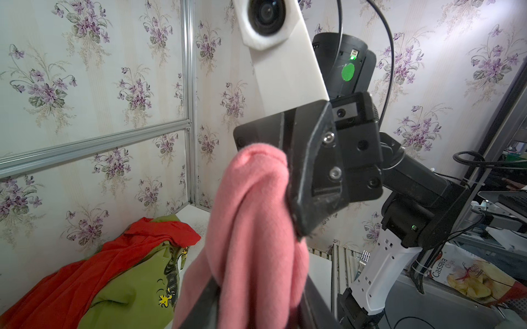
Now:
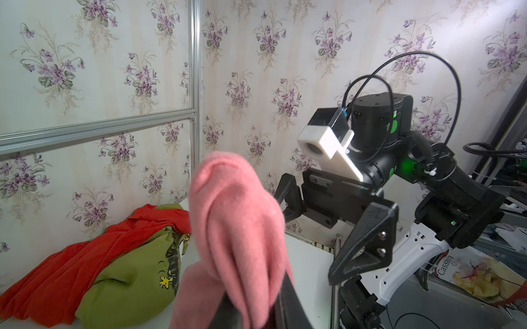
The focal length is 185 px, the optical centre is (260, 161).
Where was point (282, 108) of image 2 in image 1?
hidden
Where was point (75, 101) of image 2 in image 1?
[67, 119]
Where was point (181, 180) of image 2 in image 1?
[177, 190]
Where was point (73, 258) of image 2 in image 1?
[69, 280]
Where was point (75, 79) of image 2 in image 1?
[67, 97]
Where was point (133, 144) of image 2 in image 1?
[128, 158]
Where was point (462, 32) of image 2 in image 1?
[449, 45]
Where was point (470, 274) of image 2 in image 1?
[463, 275]
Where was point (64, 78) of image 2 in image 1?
[55, 96]
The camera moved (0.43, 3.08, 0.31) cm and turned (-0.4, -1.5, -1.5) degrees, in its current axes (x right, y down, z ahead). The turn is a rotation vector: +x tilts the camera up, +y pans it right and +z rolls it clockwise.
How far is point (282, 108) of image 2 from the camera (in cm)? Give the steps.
Match in image 1: hidden, so can't triangulate
Depth: about 73.6 cm
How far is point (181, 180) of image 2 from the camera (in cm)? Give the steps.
Match in image 1: (177, 190)
Lens distortion: small
Corrected for the turn = (177, 190) rotated by (0.4, 1.5, 1.5) degrees = (182, 186)
Parallax in y = 186 - 180 = 6 px, too small to triangulate
Depth: about 91.9 cm
